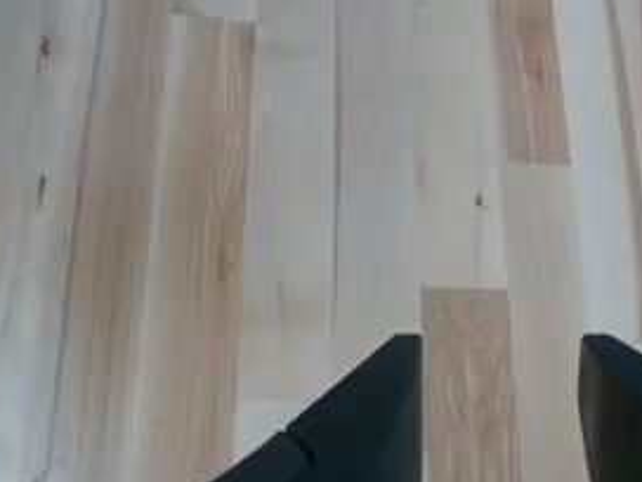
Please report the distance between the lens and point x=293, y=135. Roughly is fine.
41 centimeters
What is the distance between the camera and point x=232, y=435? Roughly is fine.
36 centimeters
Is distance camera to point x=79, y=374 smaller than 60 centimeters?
yes
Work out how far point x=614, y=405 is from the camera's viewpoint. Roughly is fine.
9 centimeters
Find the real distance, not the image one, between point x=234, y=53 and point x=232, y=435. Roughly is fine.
20 centimeters
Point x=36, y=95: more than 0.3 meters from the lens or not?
yes
